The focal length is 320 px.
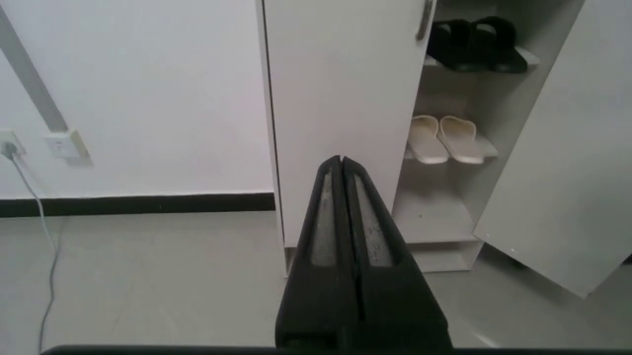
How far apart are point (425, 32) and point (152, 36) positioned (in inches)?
21.11

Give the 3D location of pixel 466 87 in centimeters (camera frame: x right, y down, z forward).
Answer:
(35.9, -22.2, 76.4)

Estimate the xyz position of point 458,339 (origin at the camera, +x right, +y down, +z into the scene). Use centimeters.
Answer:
(30.7, 33.9, 68.7)

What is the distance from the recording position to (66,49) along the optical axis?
2.179 feet

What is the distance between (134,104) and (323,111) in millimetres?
498

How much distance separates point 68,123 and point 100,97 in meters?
0.118

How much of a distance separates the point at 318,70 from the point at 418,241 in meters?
0.460

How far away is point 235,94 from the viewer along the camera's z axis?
740 millimetres

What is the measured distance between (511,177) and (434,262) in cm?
30.6

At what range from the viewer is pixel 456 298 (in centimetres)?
76.7

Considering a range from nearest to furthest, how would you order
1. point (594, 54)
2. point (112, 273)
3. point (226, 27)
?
point (594, 54), point (226, 27), point (112, 273)

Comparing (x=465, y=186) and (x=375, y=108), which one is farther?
(x=465, y=186)

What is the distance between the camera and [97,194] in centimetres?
90.0

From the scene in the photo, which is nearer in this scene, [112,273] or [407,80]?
[407,80]

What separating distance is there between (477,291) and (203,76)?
0.812 metres

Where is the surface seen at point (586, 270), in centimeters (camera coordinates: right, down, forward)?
(49.2, 16.3, 58.3)

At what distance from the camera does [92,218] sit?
935 millimetres

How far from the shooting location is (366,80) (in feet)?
1.547

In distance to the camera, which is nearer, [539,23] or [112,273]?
[539,23]

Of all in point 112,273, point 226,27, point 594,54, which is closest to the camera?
point 594,54

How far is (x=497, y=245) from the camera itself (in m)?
0.691

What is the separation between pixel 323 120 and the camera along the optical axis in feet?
1.661

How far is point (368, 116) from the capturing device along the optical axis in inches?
20.09
